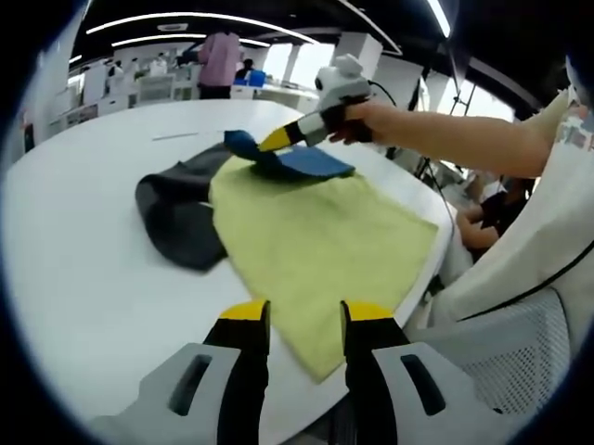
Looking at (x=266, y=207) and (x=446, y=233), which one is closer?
(x=266, y=207)

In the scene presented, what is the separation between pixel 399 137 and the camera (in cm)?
23.9

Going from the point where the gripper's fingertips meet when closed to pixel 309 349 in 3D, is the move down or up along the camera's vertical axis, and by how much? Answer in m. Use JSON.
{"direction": "down", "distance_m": 0.059}

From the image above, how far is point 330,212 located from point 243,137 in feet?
0.567

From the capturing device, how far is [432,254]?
0.287 metres

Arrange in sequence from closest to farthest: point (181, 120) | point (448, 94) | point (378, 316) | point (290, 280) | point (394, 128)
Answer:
1. point (378, 316)
2. point (290, 280)
3. point (394, 128)
4. point (181, 120)
5. point (448, 94)

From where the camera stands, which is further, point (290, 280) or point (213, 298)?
point (290, 280)

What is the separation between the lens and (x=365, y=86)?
8.96 inches

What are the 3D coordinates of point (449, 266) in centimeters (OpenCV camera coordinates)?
(59.9, 19.8, 63.9)

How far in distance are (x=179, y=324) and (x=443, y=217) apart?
1.850 feet

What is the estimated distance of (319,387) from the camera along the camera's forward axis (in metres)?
0.116

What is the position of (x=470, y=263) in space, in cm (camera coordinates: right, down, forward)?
(66.8, 18.2, 57.4)

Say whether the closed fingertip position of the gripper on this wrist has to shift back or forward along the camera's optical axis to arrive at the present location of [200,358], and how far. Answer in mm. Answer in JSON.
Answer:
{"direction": "back", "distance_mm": 73}

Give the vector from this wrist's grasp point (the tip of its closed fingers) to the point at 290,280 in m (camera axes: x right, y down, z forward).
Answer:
(-0.011, 0.011, 0.064)

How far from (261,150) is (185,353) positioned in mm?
234

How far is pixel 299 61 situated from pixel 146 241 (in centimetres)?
633.7

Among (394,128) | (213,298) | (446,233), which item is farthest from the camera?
(446,233)

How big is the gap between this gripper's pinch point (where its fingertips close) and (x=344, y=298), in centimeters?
8.4

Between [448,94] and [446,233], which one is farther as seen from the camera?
[448,94]

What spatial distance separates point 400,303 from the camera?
0.198 metres

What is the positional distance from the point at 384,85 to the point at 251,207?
17.111 feet

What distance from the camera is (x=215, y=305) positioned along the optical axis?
147 millimetres

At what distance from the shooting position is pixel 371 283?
213mm

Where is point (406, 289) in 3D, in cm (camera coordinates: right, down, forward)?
(13.1, 9.1, 21.7)

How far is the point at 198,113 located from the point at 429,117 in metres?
0.706

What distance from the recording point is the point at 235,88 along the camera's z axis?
6.254ft

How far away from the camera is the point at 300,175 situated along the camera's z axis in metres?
0.352
